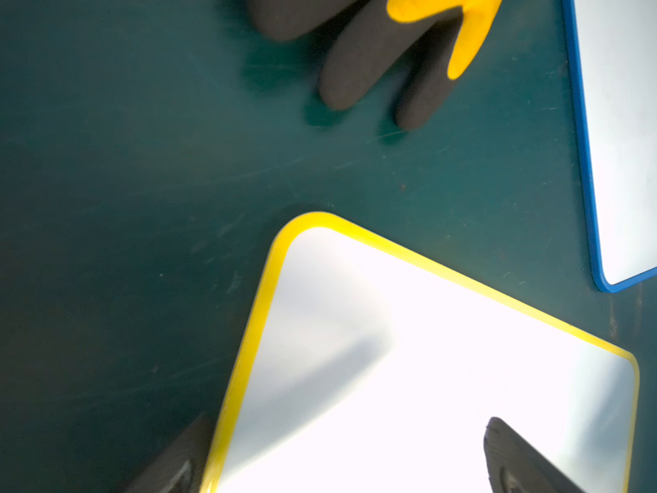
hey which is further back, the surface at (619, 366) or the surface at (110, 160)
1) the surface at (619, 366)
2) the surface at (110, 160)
1)
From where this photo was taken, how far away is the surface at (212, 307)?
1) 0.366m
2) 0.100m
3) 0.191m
2)
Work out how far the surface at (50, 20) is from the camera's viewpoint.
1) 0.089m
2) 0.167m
1)
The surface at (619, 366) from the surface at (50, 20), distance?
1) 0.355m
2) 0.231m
1)
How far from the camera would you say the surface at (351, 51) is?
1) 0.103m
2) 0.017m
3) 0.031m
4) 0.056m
1)
